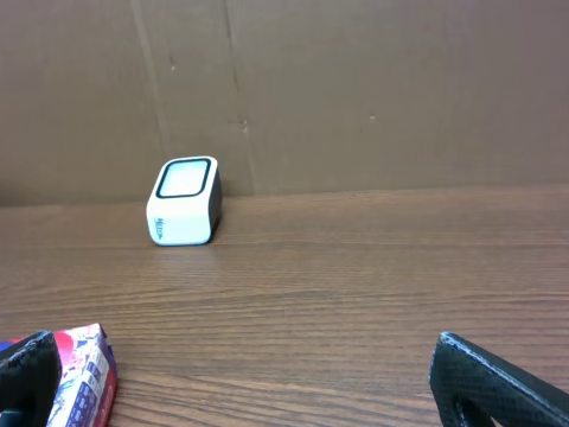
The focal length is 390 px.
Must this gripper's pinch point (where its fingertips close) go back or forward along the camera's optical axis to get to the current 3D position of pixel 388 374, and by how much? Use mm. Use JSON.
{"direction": "forward", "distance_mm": 216}

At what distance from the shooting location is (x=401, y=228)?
1.682 feet

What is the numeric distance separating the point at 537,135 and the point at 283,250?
382mm

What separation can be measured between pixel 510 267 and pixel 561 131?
0.252m

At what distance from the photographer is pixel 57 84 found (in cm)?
62.0

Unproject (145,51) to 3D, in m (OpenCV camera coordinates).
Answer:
(-0.217, -0.252, 0.576)

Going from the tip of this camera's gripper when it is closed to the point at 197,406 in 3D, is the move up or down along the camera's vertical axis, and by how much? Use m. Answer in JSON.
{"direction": "down", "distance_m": 0.116}

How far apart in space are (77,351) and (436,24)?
547mm

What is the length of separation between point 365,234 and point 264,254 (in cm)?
13.2

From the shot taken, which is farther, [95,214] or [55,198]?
[55,198]

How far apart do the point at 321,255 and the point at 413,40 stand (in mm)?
309

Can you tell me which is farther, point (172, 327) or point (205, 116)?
point (205, 116)

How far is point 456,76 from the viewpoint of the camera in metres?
0.537

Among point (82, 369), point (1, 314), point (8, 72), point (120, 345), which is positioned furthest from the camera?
point (8, 72)

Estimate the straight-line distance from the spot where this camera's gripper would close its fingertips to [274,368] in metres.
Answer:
0.248

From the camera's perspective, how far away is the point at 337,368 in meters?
0.319

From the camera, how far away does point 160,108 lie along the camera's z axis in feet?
2.014

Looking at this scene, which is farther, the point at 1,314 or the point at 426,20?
the point at 426,20

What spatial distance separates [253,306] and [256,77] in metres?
0.347

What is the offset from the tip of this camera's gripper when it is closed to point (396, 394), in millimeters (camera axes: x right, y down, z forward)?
(92, 99, 199)

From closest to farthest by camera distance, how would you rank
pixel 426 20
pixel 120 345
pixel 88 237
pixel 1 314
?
pixel 120 345
pixel 1 314
pixel 426 20
pixel 88 237

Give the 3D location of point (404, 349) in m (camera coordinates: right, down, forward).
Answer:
(0.099, 0.113, 0.331)

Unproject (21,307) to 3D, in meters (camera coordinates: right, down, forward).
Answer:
(-0.312, 0.112, 0.424)

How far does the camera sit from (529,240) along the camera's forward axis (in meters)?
0.461

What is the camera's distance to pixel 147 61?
1.910 ft

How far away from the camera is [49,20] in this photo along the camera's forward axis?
57.4 cm

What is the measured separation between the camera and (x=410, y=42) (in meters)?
0.526
